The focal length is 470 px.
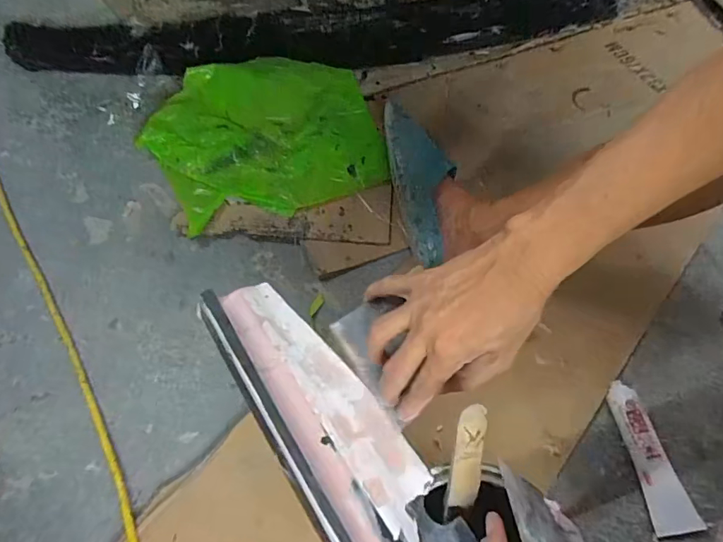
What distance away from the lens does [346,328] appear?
41.6 centimetres

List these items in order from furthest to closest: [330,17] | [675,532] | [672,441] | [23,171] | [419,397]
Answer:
[330,17]
[23,171]
[672,441]
[675,532]
[419,397]

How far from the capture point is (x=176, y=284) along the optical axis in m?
0.679

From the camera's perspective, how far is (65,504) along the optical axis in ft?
1.787

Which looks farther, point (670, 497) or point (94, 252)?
point (94, 252)

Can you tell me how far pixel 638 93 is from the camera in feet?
2.825

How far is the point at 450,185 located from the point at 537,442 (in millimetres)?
347

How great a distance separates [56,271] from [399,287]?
565mm

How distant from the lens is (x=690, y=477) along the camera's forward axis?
1.871 ft

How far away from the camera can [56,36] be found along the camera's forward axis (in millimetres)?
851

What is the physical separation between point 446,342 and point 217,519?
380 mm

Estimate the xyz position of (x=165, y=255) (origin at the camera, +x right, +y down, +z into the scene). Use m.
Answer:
(-0.291, -0.024, 0.701)

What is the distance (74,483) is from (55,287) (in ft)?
0.888

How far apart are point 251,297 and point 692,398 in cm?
57.6

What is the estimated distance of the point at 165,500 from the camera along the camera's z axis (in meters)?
0.540

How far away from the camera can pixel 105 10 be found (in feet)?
3.238

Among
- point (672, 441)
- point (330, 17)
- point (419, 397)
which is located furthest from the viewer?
point (330, 17)

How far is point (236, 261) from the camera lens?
696 mm

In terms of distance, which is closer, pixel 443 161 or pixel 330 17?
pixel 443 161

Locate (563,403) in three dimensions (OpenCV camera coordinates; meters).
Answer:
(0.260, 0.170, 0.606)

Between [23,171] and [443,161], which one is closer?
[443,161]

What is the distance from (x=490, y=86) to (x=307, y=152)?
376 mm

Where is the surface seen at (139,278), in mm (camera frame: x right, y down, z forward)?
(-322, 11, 684)
